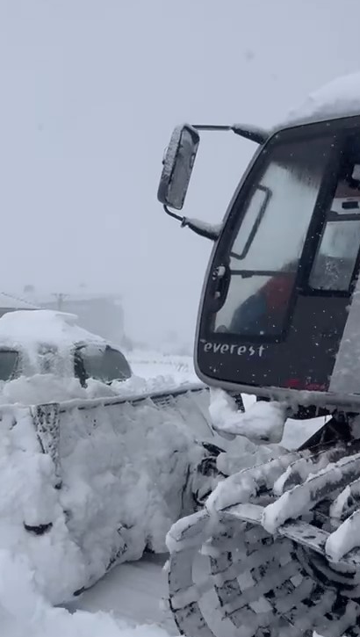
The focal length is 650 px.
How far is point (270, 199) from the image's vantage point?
12.2 ft

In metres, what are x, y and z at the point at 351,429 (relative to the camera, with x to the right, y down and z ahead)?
(0.93, 0.60, 3.53)

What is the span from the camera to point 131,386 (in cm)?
706

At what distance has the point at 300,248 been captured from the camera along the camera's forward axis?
138 inches

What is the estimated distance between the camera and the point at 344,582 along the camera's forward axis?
3.28 m

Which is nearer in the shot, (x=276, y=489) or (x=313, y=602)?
(x=276, y=489)

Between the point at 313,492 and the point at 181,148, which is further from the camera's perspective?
the point at 181,148

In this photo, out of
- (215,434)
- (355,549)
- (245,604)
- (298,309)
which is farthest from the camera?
(215,434)

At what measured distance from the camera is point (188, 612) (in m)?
2.68

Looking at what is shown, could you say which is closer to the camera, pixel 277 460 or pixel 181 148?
pixel 277 460

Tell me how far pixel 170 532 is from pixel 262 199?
6.55ft

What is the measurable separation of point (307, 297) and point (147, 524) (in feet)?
5.51

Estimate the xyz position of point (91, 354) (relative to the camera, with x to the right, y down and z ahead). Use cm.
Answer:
(-122, 50, 898)

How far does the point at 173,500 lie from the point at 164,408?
3.04ft

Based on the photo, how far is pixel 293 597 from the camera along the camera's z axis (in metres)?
3.04

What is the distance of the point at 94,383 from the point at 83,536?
1.32 m

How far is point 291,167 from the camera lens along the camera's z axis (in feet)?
11.9

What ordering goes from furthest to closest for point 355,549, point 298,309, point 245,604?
point 298,309 > point 245,604 > point 355,549

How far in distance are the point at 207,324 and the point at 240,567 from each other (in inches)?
55.1

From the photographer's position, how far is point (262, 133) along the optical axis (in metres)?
3.85

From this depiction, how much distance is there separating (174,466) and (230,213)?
5.58 feet

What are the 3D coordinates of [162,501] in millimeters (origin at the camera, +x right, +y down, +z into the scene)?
(-106, 1129, 4030)

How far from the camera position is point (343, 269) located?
131 inches
